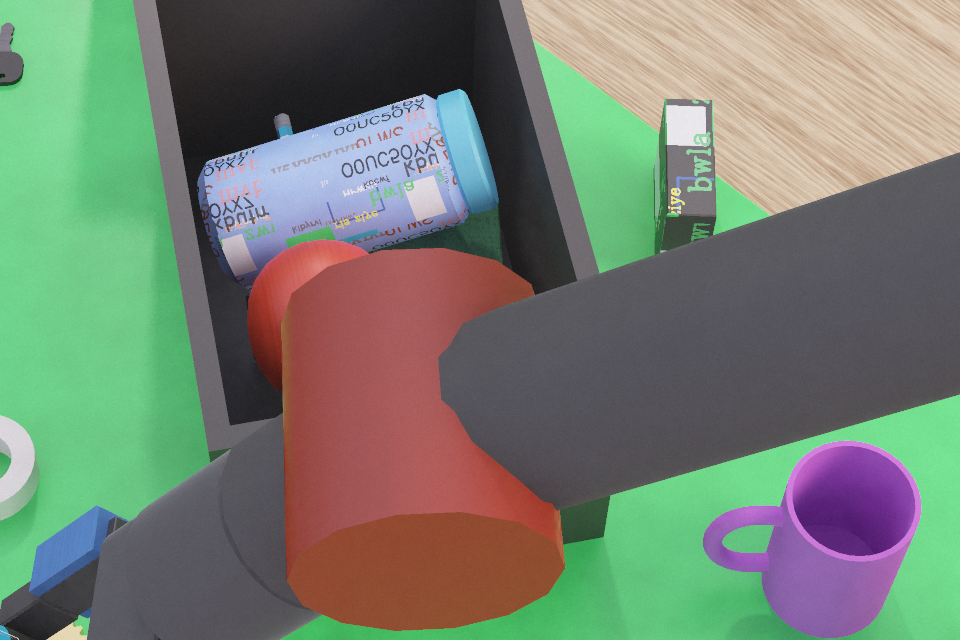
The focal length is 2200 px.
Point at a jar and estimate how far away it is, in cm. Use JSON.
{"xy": [349, 183], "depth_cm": 111.0}
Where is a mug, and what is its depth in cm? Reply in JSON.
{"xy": [842, 517], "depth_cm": 117.6}
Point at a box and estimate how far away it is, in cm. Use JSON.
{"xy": [684, 174], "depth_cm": 122.4}
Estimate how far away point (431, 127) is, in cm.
111.0
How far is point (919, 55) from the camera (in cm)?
245.6
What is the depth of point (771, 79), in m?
2.433
